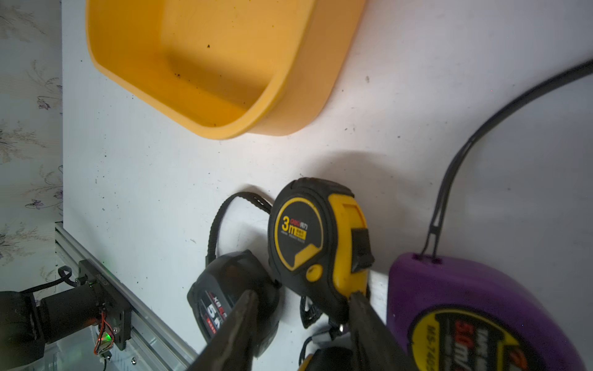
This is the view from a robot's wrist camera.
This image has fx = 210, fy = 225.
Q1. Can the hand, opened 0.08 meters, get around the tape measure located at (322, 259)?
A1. yes

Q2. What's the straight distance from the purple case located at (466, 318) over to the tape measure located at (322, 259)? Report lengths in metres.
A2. approx. 0.060 meters

